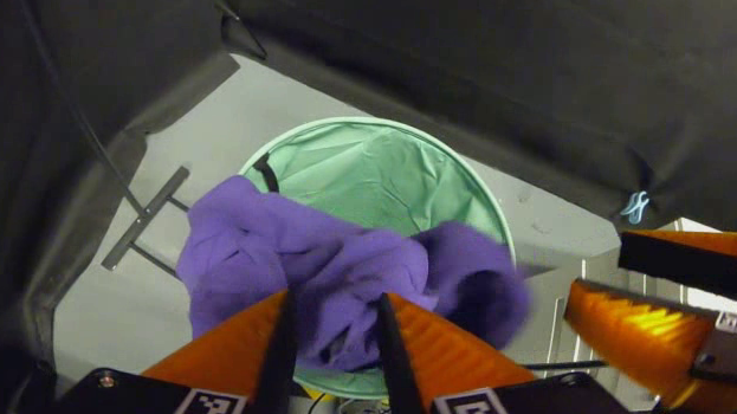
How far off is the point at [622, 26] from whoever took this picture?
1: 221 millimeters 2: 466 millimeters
2
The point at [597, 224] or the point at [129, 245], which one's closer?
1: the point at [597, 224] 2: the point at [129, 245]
2
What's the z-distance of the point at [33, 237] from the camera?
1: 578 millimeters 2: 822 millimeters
1
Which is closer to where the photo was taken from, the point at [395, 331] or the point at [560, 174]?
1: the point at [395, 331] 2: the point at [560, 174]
1
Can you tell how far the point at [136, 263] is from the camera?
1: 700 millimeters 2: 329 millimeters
1
